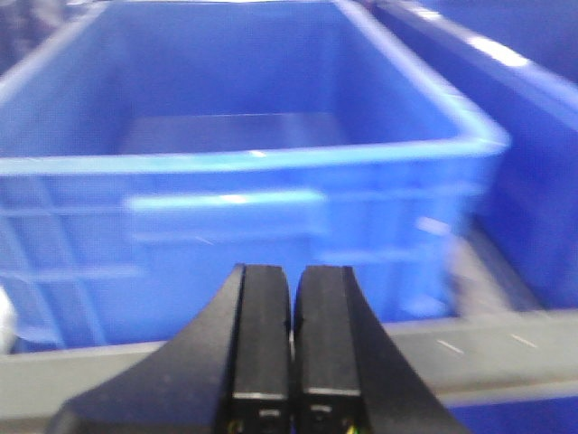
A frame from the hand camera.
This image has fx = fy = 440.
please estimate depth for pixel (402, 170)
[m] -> 0.262 m, roughly.
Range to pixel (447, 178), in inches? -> Roughly 10.6 in.
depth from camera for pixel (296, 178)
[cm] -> 25.7 cm, roughly.
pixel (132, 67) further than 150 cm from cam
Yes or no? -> no
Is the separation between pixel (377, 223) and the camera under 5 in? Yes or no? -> no
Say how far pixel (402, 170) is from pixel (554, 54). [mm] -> About 603 mm, straight-line.
